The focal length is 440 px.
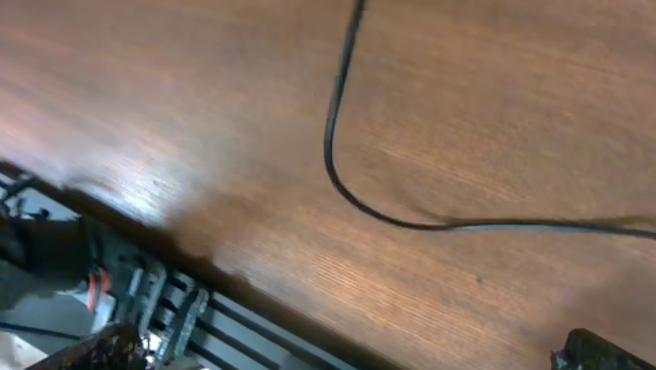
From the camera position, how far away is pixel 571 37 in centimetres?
29.4

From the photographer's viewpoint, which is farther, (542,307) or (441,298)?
(441,298)

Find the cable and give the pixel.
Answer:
(335, 106)

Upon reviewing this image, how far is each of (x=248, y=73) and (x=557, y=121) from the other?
10.13 inches

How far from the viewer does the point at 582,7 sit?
0.963 feet

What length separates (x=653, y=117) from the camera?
0.884 feet

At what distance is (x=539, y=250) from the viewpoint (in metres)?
0.287

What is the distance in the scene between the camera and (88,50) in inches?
18.73

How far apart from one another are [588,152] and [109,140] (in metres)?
0.428

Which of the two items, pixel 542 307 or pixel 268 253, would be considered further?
pixel 268 253

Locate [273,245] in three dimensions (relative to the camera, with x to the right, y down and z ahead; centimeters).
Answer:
(-4.4, 5.0, 36.5)

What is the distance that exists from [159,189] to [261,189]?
0.110 metres

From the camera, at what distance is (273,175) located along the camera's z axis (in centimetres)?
37.3

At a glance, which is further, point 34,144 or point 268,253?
point 34,144

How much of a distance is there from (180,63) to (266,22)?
0.316ft

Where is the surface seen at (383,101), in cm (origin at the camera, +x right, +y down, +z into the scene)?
(4.4, -6.6, 34.2)

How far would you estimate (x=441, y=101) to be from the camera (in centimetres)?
32.4

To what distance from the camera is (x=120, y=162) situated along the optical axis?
44.0 centimetres
